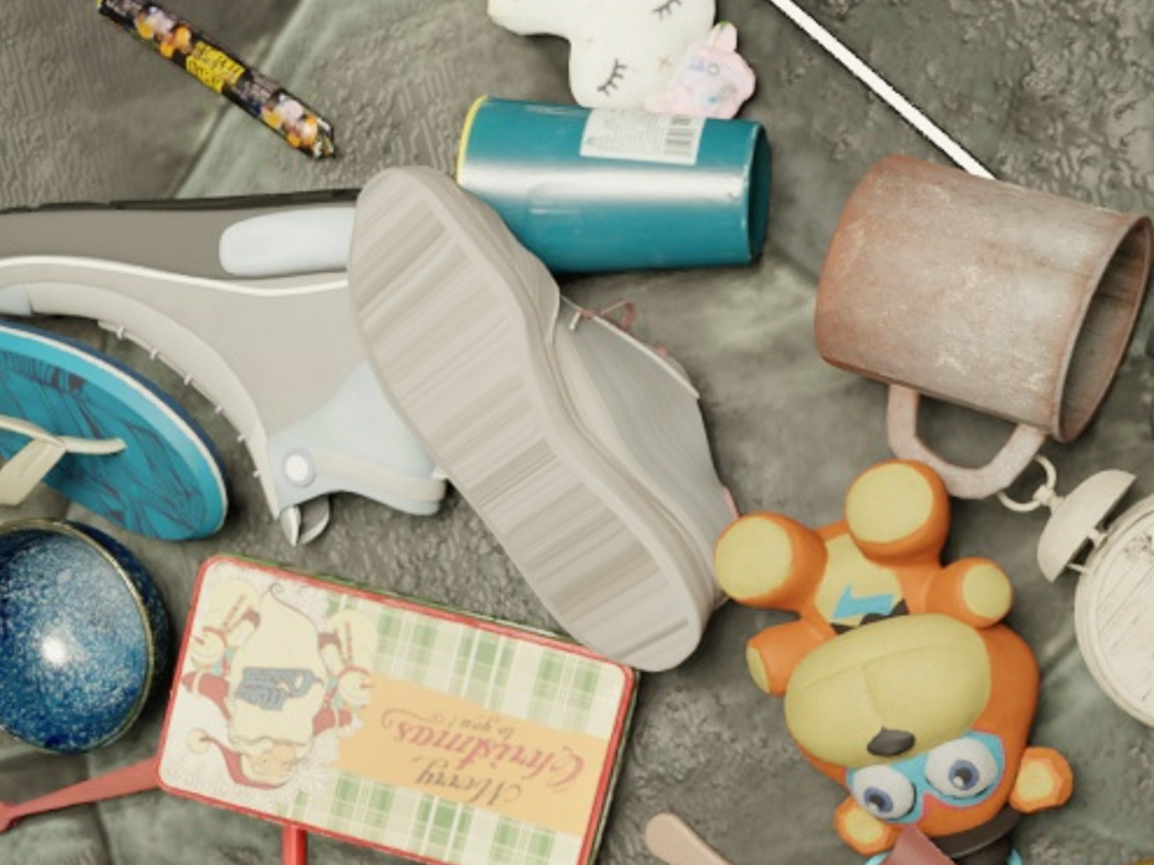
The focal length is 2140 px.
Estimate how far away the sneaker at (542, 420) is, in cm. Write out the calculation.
Edges: (370, 178), (707, 623)
True size across the line of sight ≈ 23.6 cm
Size in pixels = √((707 - 370)² + (623 - 178)²) = 558 px
Depth = focal length × true size / size in pixels = 2140 × 23.6 / 558 = 90.5 cm
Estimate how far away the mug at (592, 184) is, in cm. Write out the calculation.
Edges: (456, 178), (768, 206)
True size across the line of sight ≈ 13.4 cm
Size in pixels = √((768 - 456)² + (206 - 178)²) = 313 px
Depth = focal length × true size / size in pixels = 2140 × 13.4 / 313 = 91.6 cm
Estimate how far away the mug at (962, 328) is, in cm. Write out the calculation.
Edges: (817, 291), (1119, 369)
True size across the line of sight ≈ 12.3 cm
Size in pixels = √((1119 - 817)² + (369 - 291)²) = 312 px
Depth = focal length × true size / size in pixels = 2140 × 12.3 / 312 = 84.4 cm
